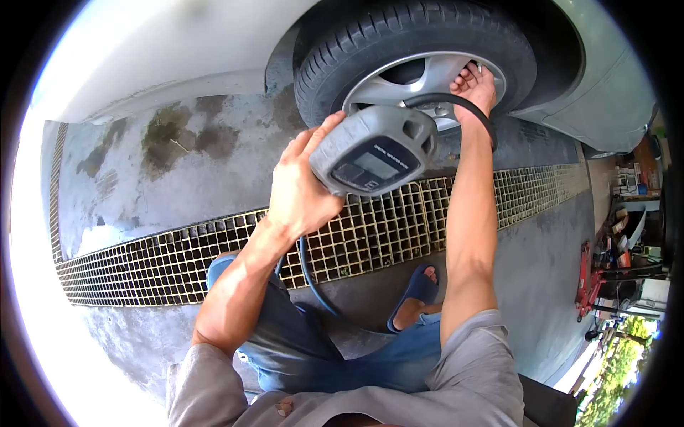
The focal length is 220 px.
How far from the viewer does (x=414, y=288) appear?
2.404 feet

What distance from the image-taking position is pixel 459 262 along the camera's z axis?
300 millimetres

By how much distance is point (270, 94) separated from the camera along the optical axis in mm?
646

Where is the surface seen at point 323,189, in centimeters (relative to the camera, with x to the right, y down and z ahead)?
(-2.2, -3.3, 23.9)

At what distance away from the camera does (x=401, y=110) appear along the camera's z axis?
0.148m

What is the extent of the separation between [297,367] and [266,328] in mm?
103

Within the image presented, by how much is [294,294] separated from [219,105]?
72.9 cm

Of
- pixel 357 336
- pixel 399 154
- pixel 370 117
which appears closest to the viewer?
pixel 370 117

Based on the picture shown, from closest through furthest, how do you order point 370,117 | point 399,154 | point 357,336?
point 370,117 < point 399,154 < point 357,336

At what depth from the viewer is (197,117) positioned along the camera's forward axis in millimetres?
595

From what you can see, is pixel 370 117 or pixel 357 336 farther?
pixel 357 336

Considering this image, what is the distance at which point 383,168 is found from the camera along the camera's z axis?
0.201 meters

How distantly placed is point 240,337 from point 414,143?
1.077ft

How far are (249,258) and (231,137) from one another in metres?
0.570

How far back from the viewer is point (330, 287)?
696 mm

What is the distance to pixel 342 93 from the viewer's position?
0.350 m

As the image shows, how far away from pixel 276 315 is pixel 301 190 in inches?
9.53

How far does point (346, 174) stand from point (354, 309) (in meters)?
0.618

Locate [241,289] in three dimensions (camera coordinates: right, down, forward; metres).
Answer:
(-0.129, 0.090, 0.246)

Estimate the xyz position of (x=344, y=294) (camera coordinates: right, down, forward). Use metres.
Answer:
(0.003, 0.253, 0.705)

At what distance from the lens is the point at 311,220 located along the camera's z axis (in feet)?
0.800
